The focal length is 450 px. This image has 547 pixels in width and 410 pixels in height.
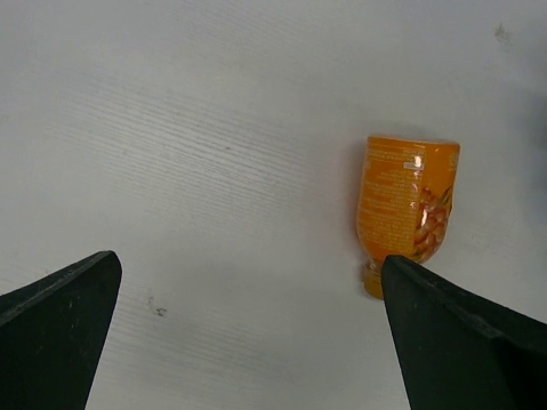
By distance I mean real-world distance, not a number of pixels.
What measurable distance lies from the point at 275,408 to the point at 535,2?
391 millimetres

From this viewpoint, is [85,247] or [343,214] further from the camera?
[343,214]

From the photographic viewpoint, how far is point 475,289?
0.364 m

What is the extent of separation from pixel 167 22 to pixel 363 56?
0.493 ft

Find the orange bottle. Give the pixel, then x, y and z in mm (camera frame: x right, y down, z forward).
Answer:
[409, 206], at (87, 1, 288)

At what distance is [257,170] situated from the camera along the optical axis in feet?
1.092

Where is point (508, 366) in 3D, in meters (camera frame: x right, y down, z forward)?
(0.039, 0.027, 0.074)

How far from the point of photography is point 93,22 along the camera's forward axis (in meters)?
0.314

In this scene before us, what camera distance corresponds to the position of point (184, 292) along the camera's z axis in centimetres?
32.3

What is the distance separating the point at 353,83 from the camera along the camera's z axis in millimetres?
346

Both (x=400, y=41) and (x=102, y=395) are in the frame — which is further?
(x=400, y=41)

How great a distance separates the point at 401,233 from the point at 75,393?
226 millimetres

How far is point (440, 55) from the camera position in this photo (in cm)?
35.9

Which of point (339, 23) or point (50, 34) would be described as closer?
point (50, 34)

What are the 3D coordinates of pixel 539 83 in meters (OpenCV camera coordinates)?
(0.223, -0.101, 0.374)

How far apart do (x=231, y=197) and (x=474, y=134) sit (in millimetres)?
204

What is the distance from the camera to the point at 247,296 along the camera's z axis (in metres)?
0.331

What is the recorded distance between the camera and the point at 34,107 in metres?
0.307
